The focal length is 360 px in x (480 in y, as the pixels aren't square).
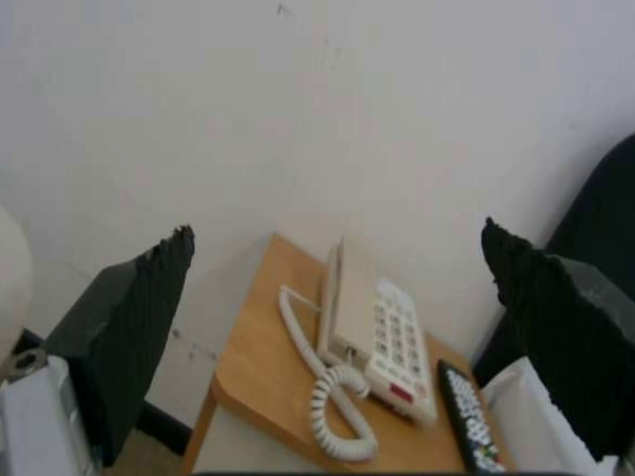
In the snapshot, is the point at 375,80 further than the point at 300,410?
Yes

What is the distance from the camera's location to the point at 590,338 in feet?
0.28

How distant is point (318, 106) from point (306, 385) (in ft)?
1.13

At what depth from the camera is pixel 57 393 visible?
0.07 meters

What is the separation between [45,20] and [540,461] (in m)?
0.88

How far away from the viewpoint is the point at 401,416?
0.41m

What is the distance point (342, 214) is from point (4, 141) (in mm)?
621

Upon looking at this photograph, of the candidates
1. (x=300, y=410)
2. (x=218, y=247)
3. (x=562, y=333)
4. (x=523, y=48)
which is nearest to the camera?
(x=562, y=333)

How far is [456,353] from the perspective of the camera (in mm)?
648

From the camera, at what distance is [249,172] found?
61.1cm

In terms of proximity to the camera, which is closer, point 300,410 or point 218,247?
point 300,410

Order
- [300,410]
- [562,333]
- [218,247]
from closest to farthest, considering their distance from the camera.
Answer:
[562,333] < [300,410] < [218,247]

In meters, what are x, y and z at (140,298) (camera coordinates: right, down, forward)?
(-0.046, 0.012, 0.090)

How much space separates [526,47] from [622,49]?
0.436 feet

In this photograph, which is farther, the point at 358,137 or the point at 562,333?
the point at 358,137

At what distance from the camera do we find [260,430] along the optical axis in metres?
0.32

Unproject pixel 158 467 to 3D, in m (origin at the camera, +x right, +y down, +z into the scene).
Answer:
(-0.333, 0.361, 0.733)

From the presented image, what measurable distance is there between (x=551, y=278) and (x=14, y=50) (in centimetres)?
79.7

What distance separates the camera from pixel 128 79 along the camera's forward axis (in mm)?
588

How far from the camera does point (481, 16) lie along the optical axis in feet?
1.72

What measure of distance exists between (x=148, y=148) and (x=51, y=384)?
0.62m

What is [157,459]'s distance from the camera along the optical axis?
2.442 feet

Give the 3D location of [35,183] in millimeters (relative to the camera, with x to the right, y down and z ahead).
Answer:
(-526, -76, 651)
